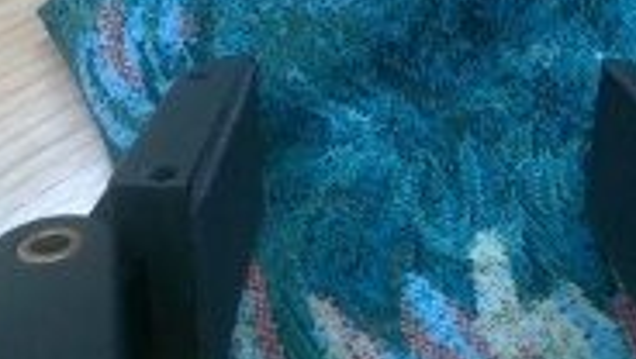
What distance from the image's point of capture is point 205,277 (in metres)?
0.075

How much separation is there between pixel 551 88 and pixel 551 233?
0.021 metres

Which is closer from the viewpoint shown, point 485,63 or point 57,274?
point 57,274

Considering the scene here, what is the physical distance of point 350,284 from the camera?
0.299 ft

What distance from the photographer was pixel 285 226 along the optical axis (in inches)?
3.68

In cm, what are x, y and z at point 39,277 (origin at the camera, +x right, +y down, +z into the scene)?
(-2.4, 0.8, 6.7)

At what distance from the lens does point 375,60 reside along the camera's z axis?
97 millimetres

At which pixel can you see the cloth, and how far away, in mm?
(592,18), 109 mm

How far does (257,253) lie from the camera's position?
0.092 metres

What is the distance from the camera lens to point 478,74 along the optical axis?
10.3 centimetres

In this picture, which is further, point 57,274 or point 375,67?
point 375,67

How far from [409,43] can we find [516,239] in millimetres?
29

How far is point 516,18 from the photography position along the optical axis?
0.104m

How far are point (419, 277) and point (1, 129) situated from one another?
6.6 centimetres

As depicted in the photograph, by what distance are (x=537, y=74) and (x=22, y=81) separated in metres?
0.077

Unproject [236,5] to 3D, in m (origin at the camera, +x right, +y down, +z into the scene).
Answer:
(-0.010, -0.022, 0.095)

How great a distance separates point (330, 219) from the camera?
0.308 ft
